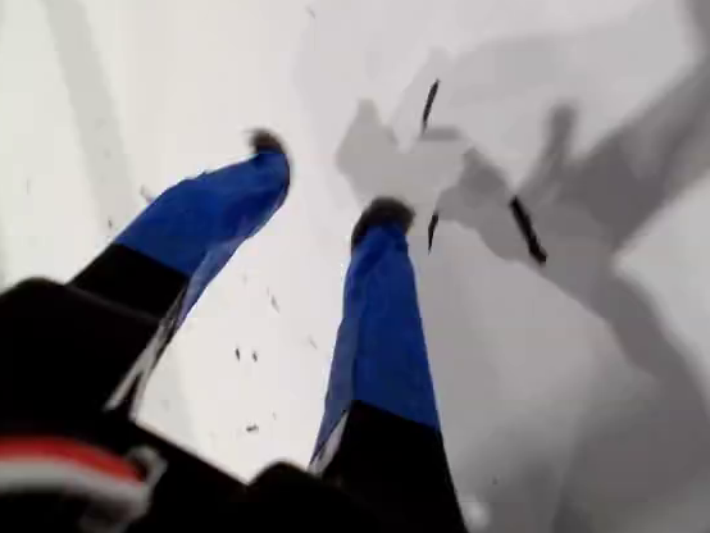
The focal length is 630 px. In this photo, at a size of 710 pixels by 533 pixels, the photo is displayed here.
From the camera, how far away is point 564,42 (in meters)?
0.145

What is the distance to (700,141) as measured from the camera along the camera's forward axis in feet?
0.436

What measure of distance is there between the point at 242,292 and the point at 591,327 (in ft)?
0.398

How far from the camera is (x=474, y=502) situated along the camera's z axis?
0.180 m

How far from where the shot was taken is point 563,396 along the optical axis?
0.526 ft

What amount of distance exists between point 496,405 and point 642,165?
0.072 m

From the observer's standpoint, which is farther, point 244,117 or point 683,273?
point 244,117

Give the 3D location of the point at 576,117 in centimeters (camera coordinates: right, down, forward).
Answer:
(5.1, -3.5, 14.7)

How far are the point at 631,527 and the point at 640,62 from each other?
11.0cm

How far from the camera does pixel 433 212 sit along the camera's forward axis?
17.3 centimetres

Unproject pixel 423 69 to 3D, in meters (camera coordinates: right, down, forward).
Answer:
(0.018, -0.052, 0.167)

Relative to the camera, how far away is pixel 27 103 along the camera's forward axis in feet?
0.962

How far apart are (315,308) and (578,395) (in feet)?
0.280

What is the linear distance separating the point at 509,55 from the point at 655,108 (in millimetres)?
36

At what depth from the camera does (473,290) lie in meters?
0.170

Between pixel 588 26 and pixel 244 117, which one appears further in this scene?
pixel 244 117

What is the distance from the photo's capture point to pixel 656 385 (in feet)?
0.479

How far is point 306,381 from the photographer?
0.695 ft

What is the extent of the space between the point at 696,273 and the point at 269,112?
0.428 ft

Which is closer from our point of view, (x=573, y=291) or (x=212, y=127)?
(x=573, y=291)

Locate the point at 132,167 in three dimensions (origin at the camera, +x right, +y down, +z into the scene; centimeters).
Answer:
(-8.8, -3.9, 25.0)
